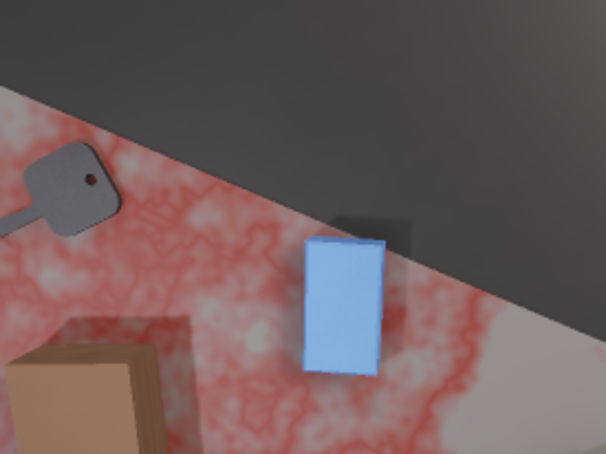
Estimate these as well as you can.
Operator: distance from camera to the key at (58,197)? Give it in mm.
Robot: Close to 284 millimeters.
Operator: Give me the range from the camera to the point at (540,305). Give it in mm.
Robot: Somewhere near 262 millimeters.
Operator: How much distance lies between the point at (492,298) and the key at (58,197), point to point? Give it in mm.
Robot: It comes to 153 millimeters.
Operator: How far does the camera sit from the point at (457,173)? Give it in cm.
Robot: Maybe 26 centimeters.
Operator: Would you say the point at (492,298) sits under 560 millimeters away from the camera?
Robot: yes
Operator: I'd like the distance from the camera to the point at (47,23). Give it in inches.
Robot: Around 11 inches.
